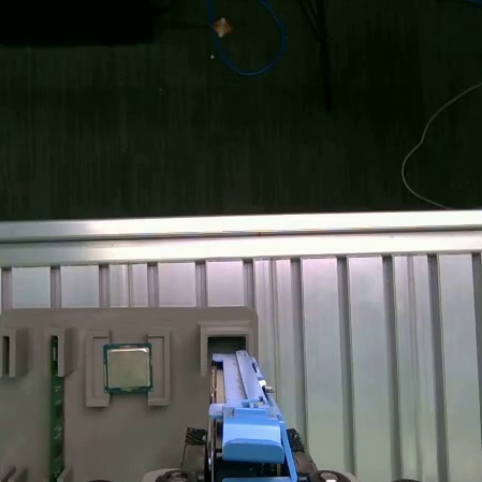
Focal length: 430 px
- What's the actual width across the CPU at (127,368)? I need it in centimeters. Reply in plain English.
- That'd be about 3.5 cm.
